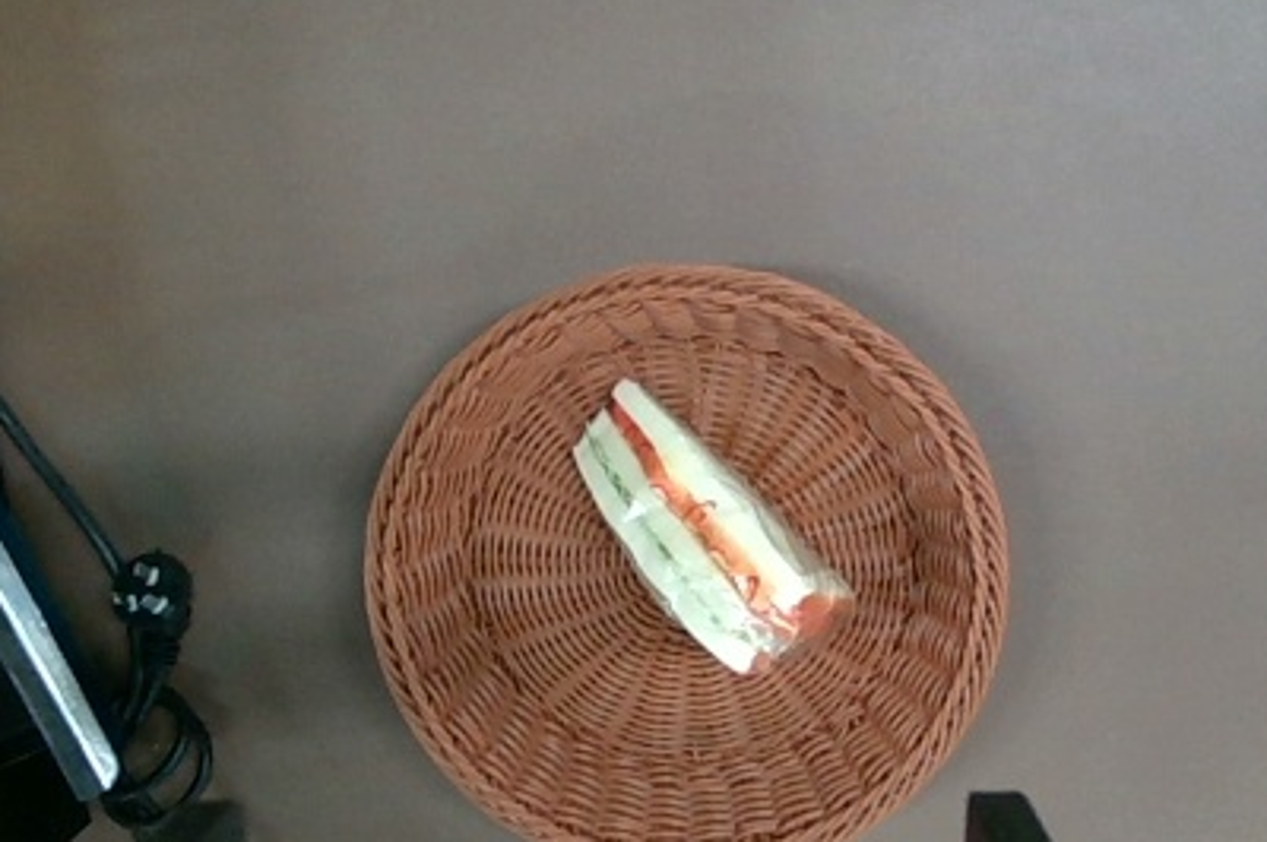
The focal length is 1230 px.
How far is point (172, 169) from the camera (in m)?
0.583
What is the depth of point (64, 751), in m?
0.523
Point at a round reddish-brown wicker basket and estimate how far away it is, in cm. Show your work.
Location: (555, 694)
Endpoints: (365, 572), (1005, 572)
Size in the image = 1005 - 365 = 640 px
Actual size ≈ 29.1 cm
Depth = focal length · actual size / size in the image = 1230 · 29.1 / 640 = 55.9 cm
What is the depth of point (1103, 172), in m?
0.585
